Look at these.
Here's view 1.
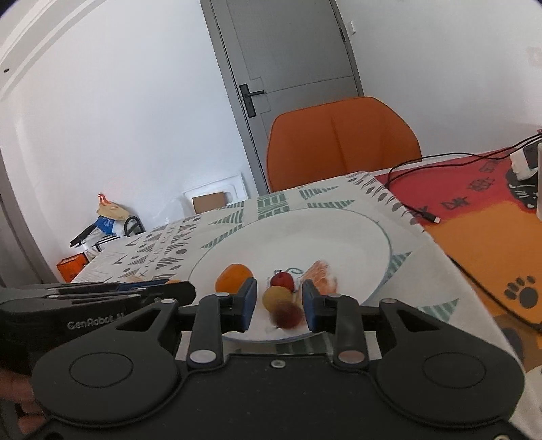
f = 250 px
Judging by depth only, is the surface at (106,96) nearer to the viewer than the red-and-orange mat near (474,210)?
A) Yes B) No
B
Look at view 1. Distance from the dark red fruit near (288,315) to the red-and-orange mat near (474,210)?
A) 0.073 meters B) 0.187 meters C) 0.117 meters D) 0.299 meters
D
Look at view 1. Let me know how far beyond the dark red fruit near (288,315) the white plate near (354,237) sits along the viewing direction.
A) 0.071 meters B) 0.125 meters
A
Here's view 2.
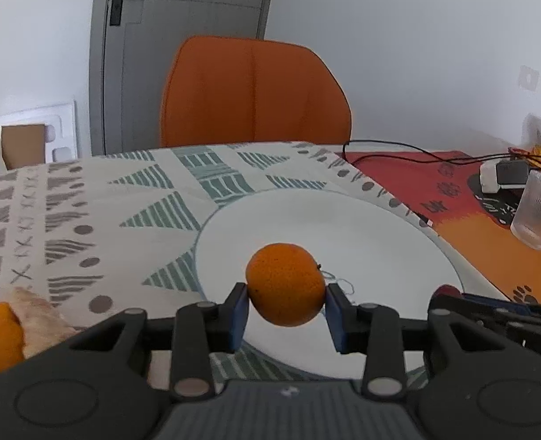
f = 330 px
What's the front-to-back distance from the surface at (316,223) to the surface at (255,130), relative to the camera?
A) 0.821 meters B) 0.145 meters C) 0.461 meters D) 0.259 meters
C
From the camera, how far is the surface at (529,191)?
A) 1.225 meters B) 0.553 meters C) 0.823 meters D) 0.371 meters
D
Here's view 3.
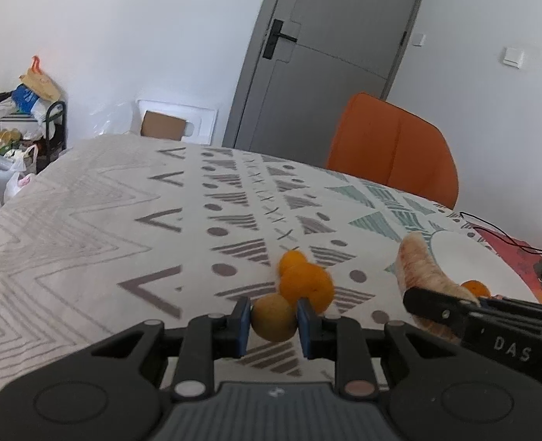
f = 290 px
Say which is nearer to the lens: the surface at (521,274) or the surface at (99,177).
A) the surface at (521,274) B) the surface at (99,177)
B
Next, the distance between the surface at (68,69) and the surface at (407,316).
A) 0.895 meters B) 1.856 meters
B
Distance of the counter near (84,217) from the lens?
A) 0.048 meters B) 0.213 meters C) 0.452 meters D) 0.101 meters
B
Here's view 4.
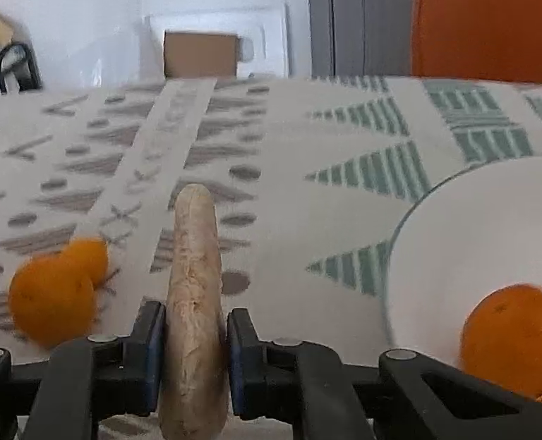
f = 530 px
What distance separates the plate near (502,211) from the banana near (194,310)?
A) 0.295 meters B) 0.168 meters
B
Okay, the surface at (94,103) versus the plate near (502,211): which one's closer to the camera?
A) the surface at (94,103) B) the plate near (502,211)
B
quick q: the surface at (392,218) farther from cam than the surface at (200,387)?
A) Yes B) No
A
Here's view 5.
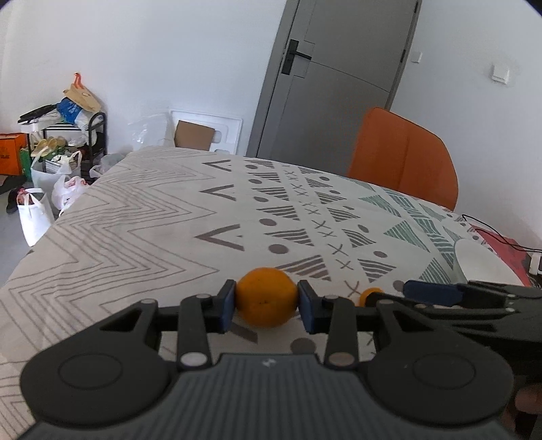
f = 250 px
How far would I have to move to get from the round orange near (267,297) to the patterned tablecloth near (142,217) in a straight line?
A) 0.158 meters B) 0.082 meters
A
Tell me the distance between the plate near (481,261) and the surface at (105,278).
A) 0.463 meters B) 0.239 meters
A
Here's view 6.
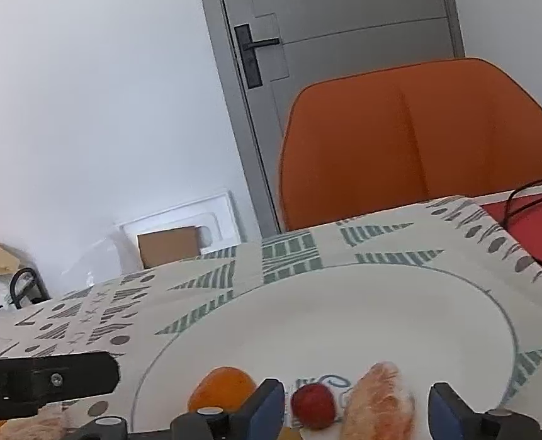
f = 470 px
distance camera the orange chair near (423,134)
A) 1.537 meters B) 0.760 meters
B
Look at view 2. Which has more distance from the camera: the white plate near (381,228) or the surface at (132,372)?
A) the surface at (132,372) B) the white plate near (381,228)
B
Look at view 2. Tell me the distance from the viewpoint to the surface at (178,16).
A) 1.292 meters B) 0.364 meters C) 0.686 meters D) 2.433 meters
A
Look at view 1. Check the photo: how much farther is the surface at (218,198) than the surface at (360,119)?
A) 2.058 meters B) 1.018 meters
B
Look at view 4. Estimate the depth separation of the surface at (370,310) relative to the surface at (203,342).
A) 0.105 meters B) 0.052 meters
A
